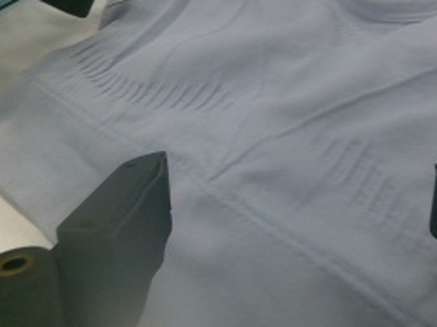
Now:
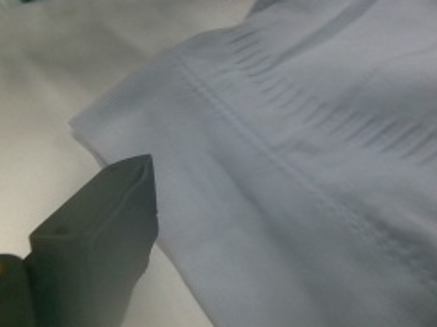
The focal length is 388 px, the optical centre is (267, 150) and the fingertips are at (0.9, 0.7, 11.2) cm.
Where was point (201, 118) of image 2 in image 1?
[53, 116]
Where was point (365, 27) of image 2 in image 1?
[177, 23]
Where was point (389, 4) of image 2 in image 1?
[198, 3]
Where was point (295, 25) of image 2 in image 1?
[129, 33]
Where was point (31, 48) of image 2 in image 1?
out of view
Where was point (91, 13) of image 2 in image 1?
out of view
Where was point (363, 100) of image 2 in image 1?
[166, 74]
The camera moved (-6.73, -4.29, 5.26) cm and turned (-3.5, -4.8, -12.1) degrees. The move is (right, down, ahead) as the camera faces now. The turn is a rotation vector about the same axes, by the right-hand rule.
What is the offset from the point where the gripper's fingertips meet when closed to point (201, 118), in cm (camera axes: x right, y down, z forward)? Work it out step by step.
Same point in image 1: (53, 116)
Lens distortion: small
Corrected for the turn = (53, 116) rotated by (3.5, 4.8, 12.1) degrees = (105, 54)
Disparity in x = 105 − 201 = -96 px
Pixels from centre = 105 − 267 = -162 px
Depth = (focal length × move right − pixels from centre × move ahead) ÷ disparity = (388 × (-6.73) − (-162) × 5.26) ÷ (-96) = (-2611.24 − (-852.12)) ÷ (-96) = -1759.12 ÷ (-96) = 18.3 cm
Right of the camera = (x − centre x) × depth ÷ focal length = (201 − 267) × 18.3 ÷ 388 = -3.1 cm
Down from the camera = (y − centre y) × depth ÷ focal length = (118 − 150) × 18.3 ÷ 388 = -1.5 cm
Offset = (right, down, depth) − fingertips = (-3.1, -1.5, 18.3) − (0.9, 0.7, 11.2) = (-4.0, -2.2, 7.1) cm
Between the fingers? no
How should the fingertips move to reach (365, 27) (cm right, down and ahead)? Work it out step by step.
Same point in image 1: (177, 23)
Lens distortion: small
Corrected for the turn = (177, 23) rotated by (3.5, 4.8, 12.1) degrees = (240, -15)
Disparity in x = 240 − 365 = -125 px
Pixels from centre = 240 − 267 = -27 px
Depth = (focal length × move right − pixels from centre × move ahead) ÷ disparity = (388 × (-6.73) − (-27) × 5.26) ÷ (-125) = (-2611.24 − (-142.02)) ÷ (-125) = -2469.22 ÷ (-125) = 19.8 cm
Right of the camera = (x − centre x) × depth ÷ focal length = (365 − 267) × 19.8 ÷ 388 = 5.0 cm
Down from the camera = (y − centre y) × depth ÷ focal length = (27 − 150) × 19.8 ÷ 388 = -6.3 cm
Offset = (right, down, depth) − fingertips = (5.0, -6.3, 19.8) − (0.9, 0.7, 11.2) = (4.1, -7.0, 8.6) cm
Between the fingers? no
